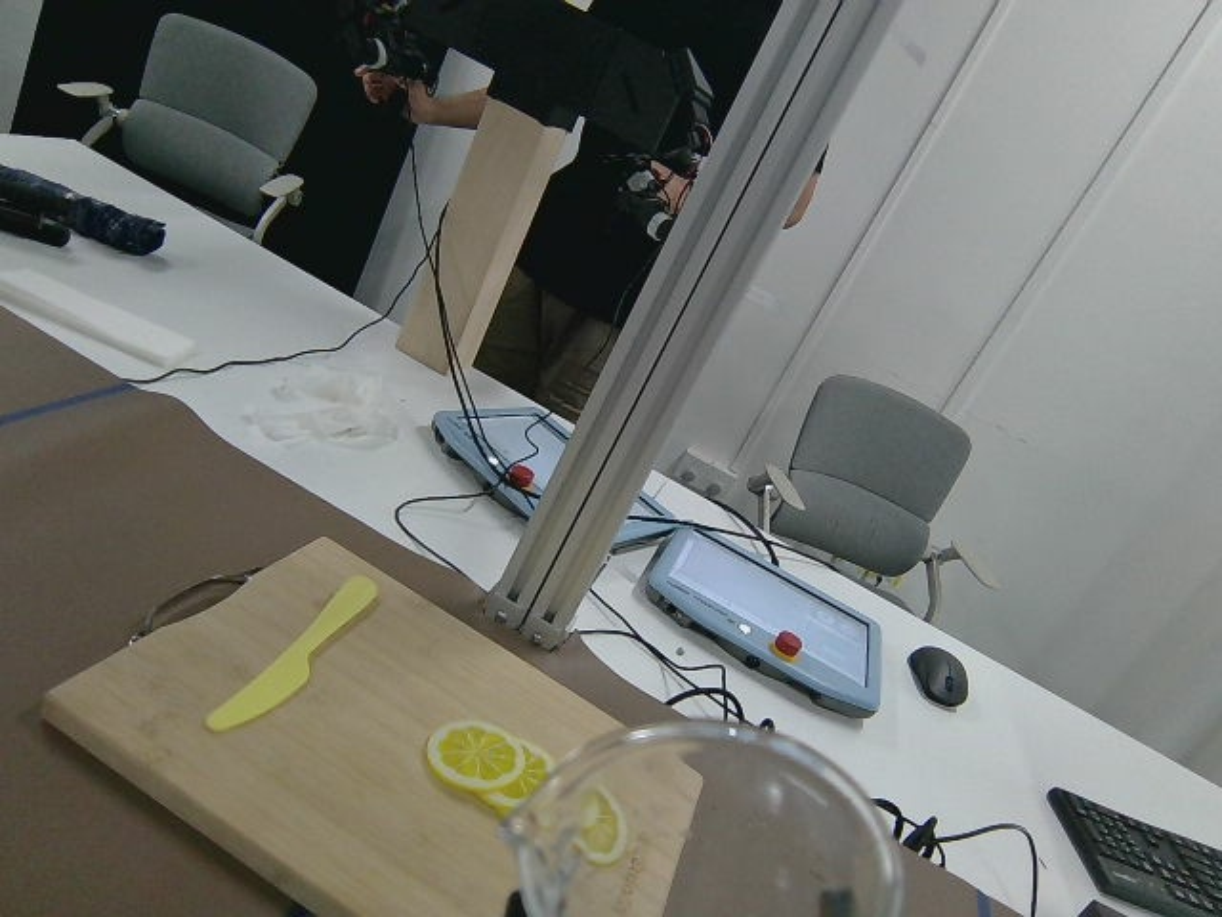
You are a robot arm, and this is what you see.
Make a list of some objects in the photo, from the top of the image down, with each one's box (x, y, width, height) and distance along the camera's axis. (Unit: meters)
1. aluminum profile post: [487, 0, 412, 648], 0.519 m
2. gray office chair: [59, 13, 258, 232], 2.412 m
3. crumpled white tissue: [246, 367, 153, 82], 1.060 m
4. gray office chair: [748, 376, 249, 245], 2.163 m
5. wooden cutting board: [44, 541, 575, 376], 0.468 m
6. yellow plastic knife: [206, 575, 172, 157], 0.524 m
7. black computer mouse: [909, 646, 59, 61], 1.144 m
8. lemon slice: [426, 720, 101, 73], 0.526 m
9. lemon slice: [481, 737, 73, 81], 0.539 m
10. black keyboard: [1048, 787, 174, 130], 0.975 m
11. lemon slice: [577, 789, 51, 76], 0.180 m

